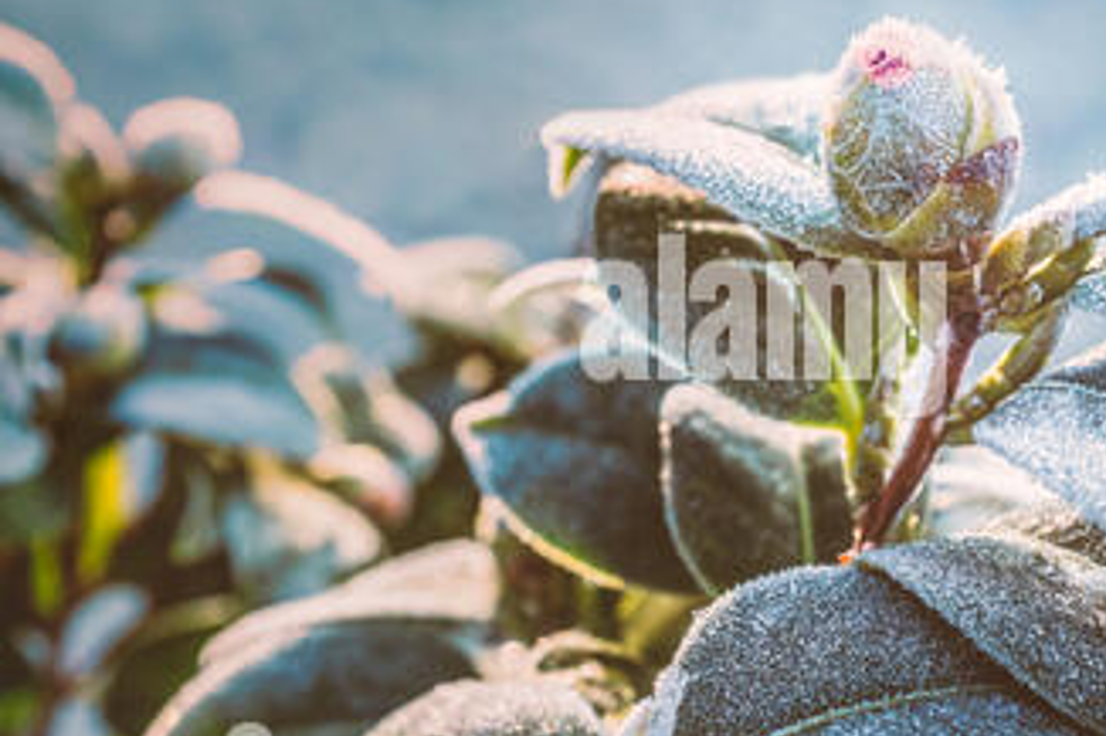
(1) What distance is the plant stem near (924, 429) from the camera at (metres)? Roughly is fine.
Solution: about 0.23 m
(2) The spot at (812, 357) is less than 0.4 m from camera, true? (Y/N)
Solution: Y
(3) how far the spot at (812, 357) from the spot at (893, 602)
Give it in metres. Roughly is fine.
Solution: about 0.04 m
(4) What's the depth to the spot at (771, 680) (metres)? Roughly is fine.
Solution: about 0.21 m
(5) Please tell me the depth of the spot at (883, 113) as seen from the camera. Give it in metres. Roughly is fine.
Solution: about 0.20 m
